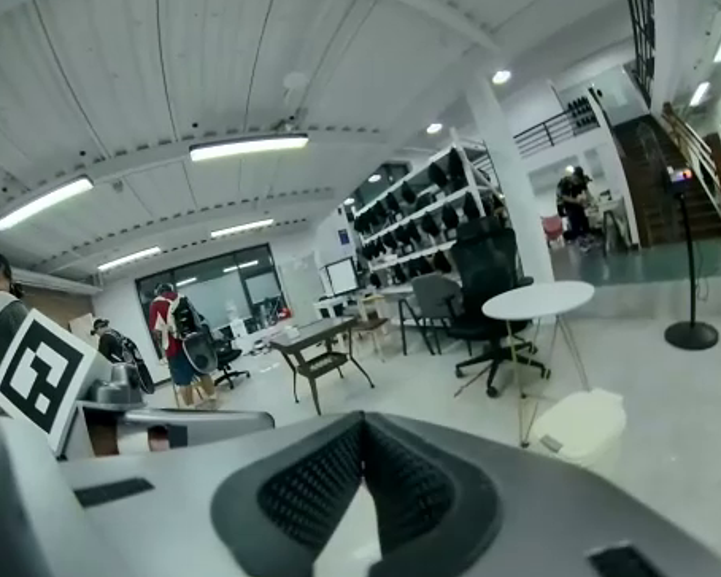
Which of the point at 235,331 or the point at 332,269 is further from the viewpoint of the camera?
the point at 235,331

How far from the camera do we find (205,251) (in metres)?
4.771

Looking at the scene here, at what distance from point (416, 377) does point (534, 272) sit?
1.511 meters

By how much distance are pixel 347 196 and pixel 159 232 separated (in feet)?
11.026

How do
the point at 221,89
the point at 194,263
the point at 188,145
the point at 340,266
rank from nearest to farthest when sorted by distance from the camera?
the point at 221,89, the point at 188,145, the point at 340,266, the point at 194,263

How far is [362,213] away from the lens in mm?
3184

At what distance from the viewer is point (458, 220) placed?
2.103 m

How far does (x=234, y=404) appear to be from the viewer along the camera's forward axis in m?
2.399

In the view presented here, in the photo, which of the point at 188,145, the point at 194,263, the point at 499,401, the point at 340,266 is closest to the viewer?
the point at 499,401

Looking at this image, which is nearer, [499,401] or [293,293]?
[499,401]

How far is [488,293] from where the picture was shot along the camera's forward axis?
1678mm

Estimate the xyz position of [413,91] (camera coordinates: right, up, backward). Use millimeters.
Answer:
(597, 2298, -2305)

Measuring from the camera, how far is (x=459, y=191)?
1.936 metres

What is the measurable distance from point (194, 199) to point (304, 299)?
3.095 meters

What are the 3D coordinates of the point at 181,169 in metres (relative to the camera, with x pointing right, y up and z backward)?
(-2.120, 1.414, -2.321)

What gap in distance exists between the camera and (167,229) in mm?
3231

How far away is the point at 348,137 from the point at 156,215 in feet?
9.981

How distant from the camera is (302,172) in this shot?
11.791 ft

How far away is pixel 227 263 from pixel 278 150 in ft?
10.137

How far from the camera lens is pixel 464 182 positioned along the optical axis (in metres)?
1.952

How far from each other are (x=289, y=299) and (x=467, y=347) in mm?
4245

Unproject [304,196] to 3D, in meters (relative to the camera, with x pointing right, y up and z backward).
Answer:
(-1.075, 1.749, -4.354)

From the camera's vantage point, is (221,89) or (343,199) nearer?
(221,89)
